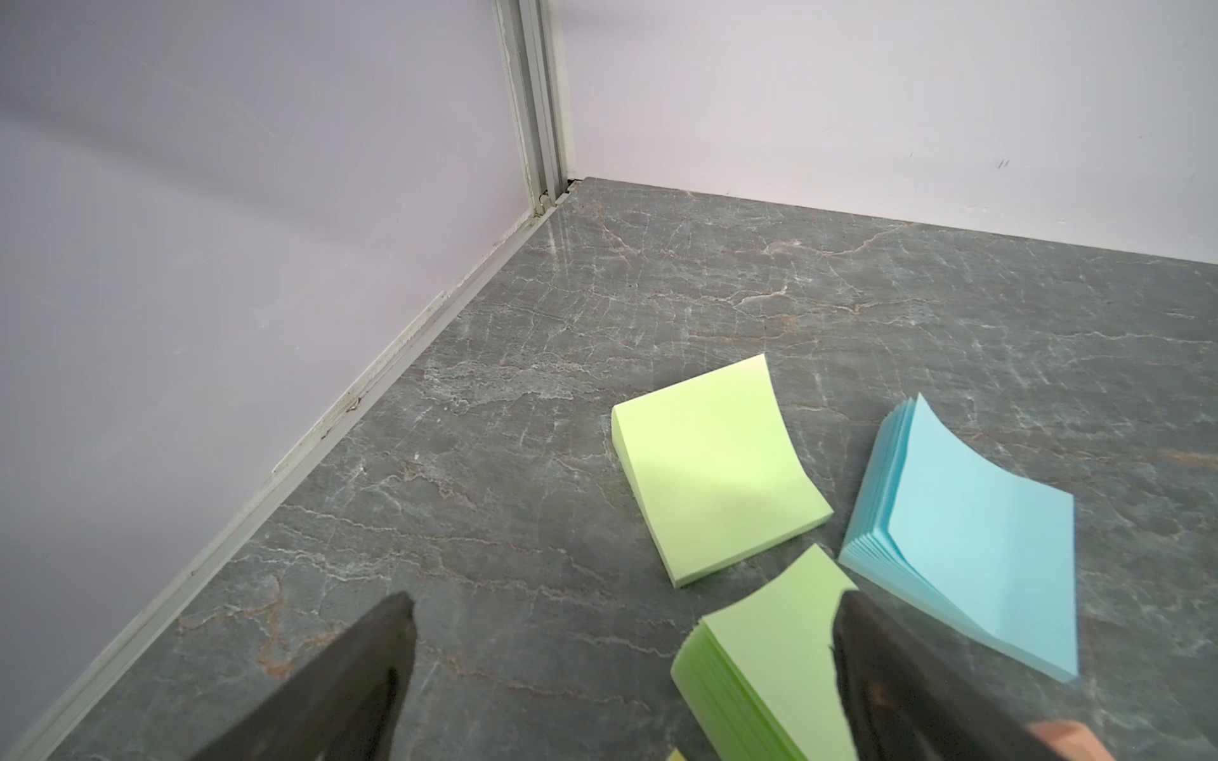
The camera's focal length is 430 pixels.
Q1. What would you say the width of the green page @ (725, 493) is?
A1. about 7.7 cm

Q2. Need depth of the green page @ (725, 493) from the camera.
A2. about 19.2 cm

